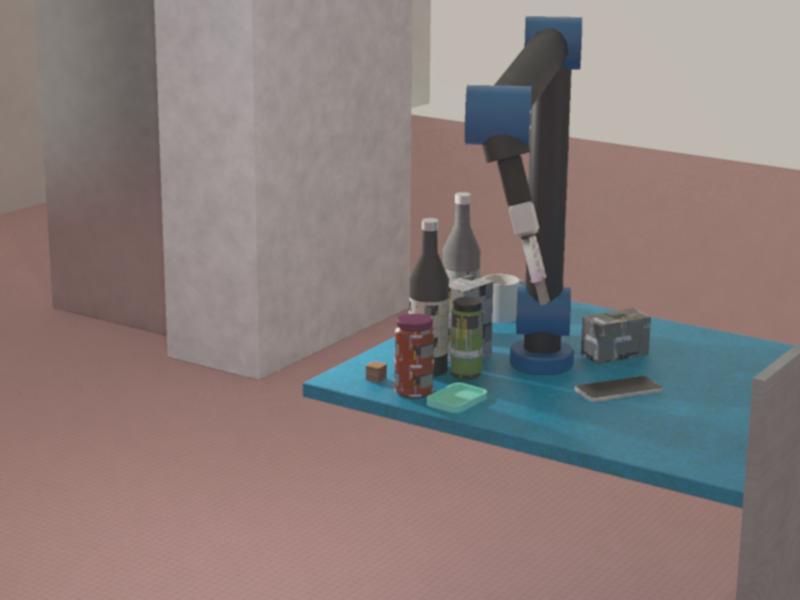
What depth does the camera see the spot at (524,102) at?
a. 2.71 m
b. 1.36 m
a.
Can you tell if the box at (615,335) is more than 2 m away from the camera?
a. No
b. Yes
b.
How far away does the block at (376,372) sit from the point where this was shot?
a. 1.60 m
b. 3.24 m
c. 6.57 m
b.
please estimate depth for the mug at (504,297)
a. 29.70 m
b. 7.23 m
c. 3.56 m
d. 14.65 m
c.
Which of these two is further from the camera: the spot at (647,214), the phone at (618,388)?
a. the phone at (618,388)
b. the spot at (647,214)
b.
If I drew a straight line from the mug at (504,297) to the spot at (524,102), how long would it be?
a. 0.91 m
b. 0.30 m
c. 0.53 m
a.
